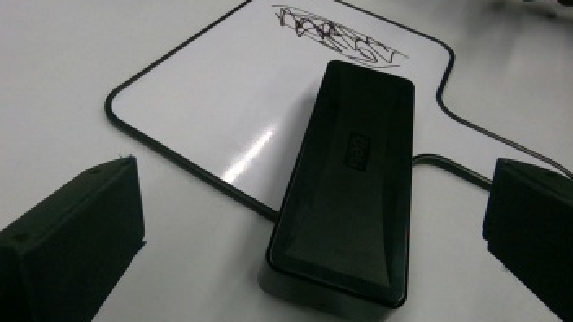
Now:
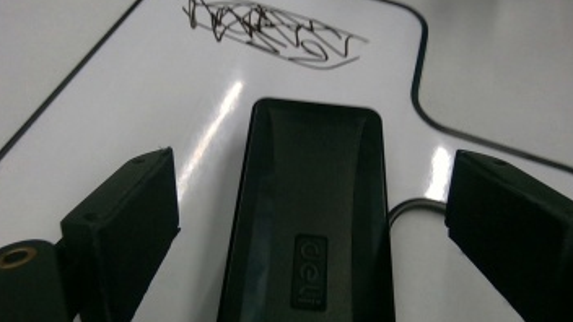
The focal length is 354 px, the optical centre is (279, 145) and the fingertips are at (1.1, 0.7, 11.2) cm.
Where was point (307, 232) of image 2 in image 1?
[358, 132]
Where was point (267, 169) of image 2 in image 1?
[335, 95]
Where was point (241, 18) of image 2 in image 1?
[317, 26]
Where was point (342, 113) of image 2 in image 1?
[388, 78]
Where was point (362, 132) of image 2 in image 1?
[400, 91]
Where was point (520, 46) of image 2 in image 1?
[525, 82]
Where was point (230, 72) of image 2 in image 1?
[304, 56]
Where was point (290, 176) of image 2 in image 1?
[349, 102]
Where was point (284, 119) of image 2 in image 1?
[348, 72]
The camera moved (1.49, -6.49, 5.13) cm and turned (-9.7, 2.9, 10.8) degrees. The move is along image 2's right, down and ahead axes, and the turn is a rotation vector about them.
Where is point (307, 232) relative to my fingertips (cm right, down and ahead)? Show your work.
In image 1: (358, 132)
Lens distortion: small
With the camera's turn undone = (358, 132) rotated by (9.7, -2.9, -10.8) degrees = (332, 59)
Disparity in y = 59 − 232 = -173 px
Pixels from centre = 59 − 145 = -86 px
Depth = (focal length × move down − pixels from centre × move ahead) / disparity = (354 × (-6.49) − (-86) × 5.13) / (-173) = (-2297.46 − (-441.18)) / (-173) = -1856.28 / (-173) = 10.7 cm
Right of the camera = (x − centre x) × depth / focal length = (307 − 279) × 10.7 / 354 = 0.8 cm
Down from the camera = (y − centre y) × depth / focal length = (232 − 145) × 10.7 / 354 = 2.6 cm
From the fingertips = (right, down, depth) − fingertips = (0.8, 2.6, 10.7) − (1.1, 0.7, 11.2) = (-0.3, 1.9, -0.5) cm
Would closing now pinch that exact spot? maybe
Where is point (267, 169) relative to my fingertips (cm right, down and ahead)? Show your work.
In image 1: (335, 95)
Lens distortion: small
With the camera's turn undone = (335, 95) rotated by (9.7, -2.9, -10.8) degrees = (302, 24)
Disparity in y = 24 − 169 = -145 px
Pixels from centre = 24 − 145 = -121 px
Depth = (focal length × move down − pixels from centre × move ahead) / disparity = (354 × (-6.49) − (-121) × 5.13) / (-145) = (-2297.46 − (-620.73)) / (-145) = -1676.73 / (-145) = 11.6 cm
Right of the camera = (x − centre x) × depth / focal length = (267 − 279) × 11.6 / 354 = -0.4 cm
Down from the camera = (y − centre y) × depth / focal length = (169 − 145) × 11.6 / 354 = 0.8 cm
From the fingertips = (right, down, depth) − fingertips = (-0.4, 0.8, 11.6) − (1.1, 0.7, 11.2) = (-1.5, 0.1, 0.4) cm
Would closing now pinch that exact spot? yes
